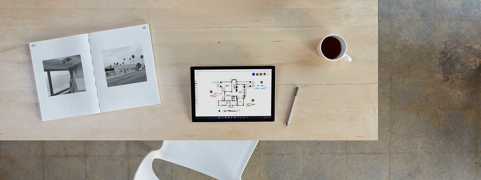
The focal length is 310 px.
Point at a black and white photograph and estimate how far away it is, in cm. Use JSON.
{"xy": [124, 66], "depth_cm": 105.4}
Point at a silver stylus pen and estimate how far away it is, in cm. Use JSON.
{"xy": [292, 106], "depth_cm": 108.4}
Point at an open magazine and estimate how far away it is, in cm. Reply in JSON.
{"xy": [95, 73], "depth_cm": 106.4}
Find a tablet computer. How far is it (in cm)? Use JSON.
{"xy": [233, 93], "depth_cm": 106.3}
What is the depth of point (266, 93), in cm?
106.8
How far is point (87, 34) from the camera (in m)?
1.061
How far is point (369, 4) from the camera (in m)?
1.069
